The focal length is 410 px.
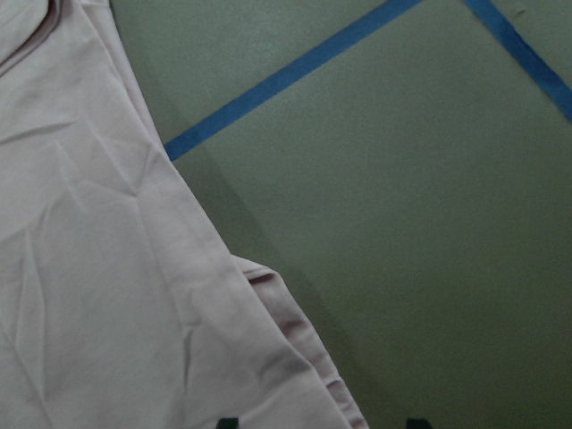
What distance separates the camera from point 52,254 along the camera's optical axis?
19.6 centimetres

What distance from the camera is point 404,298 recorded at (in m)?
0.174

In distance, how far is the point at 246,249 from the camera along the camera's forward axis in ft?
0.611

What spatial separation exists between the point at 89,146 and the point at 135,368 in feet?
0.350

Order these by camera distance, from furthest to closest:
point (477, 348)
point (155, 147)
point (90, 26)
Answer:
1. point (90, 26)
2. point (155, 147)
3. point (477, 348)

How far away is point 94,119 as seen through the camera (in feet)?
0.670

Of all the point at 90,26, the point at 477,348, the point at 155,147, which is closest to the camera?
the point at 477,348

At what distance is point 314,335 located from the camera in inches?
6.84

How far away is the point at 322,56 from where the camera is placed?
201mm

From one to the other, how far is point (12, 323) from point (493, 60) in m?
0.253

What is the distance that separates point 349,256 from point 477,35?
0.395 ft

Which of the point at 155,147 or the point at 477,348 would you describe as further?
the point at 155,147

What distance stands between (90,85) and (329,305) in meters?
0.161

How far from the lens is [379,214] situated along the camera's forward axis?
182 millimetres

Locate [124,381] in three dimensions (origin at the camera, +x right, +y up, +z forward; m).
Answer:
(-0.071, -0.073, 0.180)

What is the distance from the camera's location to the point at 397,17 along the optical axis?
20.0cm

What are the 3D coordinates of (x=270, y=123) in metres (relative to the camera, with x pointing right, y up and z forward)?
(-0.008, 0.043, 0.197)

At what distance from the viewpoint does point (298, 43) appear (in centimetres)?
20.4

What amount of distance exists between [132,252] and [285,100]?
0.101 meters

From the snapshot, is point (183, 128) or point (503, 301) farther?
point (183, 128)

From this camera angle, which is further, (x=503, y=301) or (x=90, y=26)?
(x=90, y=26)

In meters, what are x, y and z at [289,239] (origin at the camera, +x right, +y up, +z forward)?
(0.001, -0.012, 0.185)
